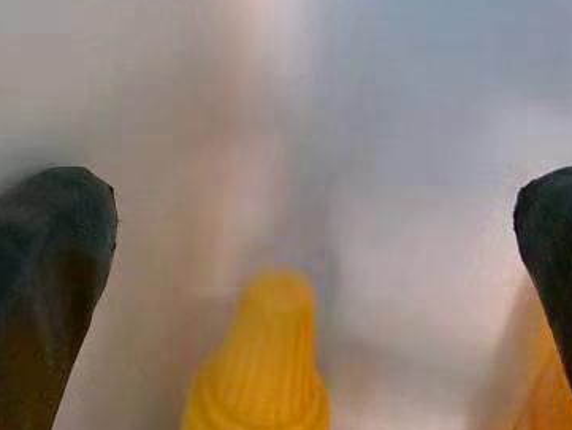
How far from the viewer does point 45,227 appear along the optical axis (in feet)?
0.24

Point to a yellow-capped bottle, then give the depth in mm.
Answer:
(251, 406), 128 mm

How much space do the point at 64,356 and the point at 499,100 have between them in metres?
0.10

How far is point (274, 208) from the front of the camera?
0.16 m

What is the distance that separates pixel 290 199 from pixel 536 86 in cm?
6.1

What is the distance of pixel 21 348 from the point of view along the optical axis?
0.07 m

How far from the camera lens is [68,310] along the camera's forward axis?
0.08 m

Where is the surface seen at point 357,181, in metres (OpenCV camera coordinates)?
(0.017, -0.008, 0.153)

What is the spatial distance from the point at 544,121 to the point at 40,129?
0.10 m

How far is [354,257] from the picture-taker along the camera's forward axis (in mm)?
163

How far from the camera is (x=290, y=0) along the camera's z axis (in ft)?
0.44

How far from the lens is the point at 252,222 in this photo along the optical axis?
16.2 centimetres

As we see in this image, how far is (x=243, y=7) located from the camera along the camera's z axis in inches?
5.28

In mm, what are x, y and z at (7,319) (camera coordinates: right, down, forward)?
(-28, 10, 64)
